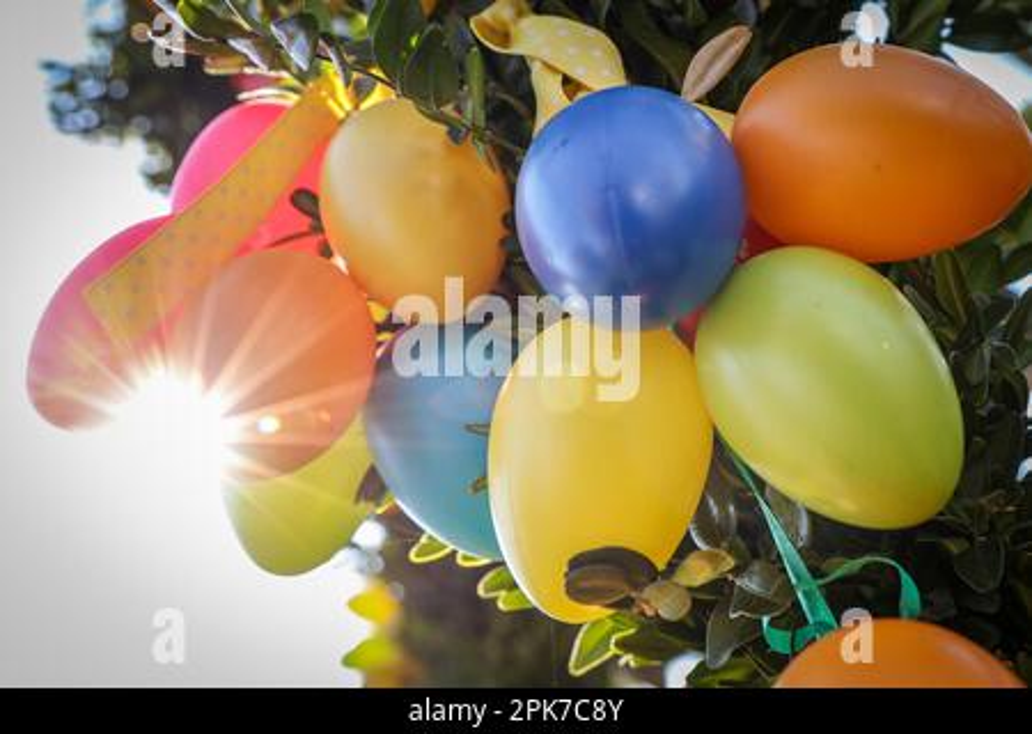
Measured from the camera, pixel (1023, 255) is 0.456 m away.
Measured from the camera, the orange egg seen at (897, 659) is 0.375 m away.
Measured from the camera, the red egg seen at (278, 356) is 0.424 m away.
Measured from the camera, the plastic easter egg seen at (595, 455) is 0.396 m away.
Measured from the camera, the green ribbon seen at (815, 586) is 0.401 m away.
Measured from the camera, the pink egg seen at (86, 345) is 0.436 m away.
